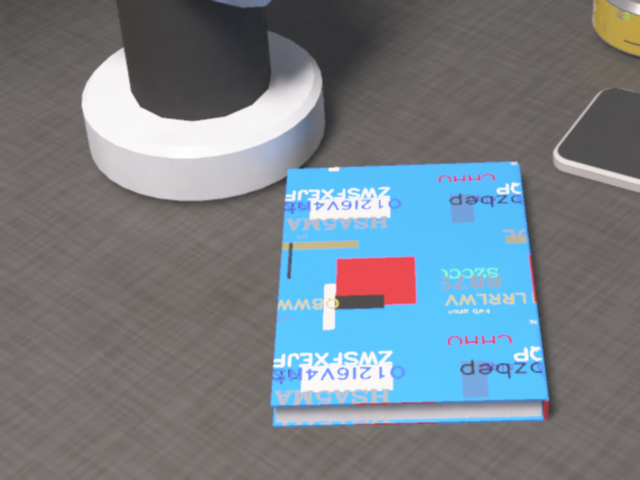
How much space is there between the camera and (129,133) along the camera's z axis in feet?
2.63

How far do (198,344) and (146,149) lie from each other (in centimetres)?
12.1

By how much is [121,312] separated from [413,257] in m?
0.14

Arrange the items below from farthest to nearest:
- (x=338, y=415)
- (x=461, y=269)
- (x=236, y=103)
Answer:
(x=236, y=103), (x=461, y=269), (x=338, y=415)

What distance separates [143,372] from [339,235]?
4.72 inches

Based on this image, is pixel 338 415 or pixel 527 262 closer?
pixel 338 415

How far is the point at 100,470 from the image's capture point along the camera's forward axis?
66.6cm

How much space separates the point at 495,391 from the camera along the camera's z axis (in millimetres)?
670

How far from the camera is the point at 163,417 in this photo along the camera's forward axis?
0.69 m

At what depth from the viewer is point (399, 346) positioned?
696 millimetres

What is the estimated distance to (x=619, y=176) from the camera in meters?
0.80

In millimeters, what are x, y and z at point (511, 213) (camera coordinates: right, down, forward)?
(94, -13, 767)

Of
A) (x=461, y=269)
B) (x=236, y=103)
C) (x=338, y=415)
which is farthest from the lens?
(x=236, y=103)

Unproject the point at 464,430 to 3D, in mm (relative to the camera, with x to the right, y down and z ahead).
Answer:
(62, 82, 672)

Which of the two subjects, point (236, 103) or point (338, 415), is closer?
point (338, 415)

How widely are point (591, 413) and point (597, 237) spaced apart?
12.3cm

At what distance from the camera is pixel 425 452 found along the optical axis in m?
0.66

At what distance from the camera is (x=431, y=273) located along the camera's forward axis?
0.73 meters

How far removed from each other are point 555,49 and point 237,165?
0.22 meters

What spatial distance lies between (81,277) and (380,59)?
0.24 m

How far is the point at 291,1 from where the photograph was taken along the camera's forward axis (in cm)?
96.9

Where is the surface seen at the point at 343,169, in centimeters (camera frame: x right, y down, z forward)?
(1.2, -3.6, 80.4)
